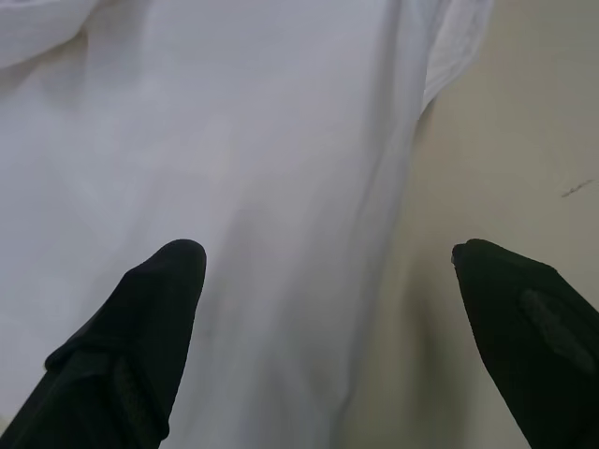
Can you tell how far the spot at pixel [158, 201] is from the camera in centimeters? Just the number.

15.0

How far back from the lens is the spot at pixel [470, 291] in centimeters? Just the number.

9.1

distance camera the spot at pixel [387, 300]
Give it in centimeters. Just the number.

12.4

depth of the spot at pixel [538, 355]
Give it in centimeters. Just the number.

6.5

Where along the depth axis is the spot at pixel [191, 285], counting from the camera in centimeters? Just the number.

8.8

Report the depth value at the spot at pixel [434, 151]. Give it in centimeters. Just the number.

14.4

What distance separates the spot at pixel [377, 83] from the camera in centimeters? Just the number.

14.7

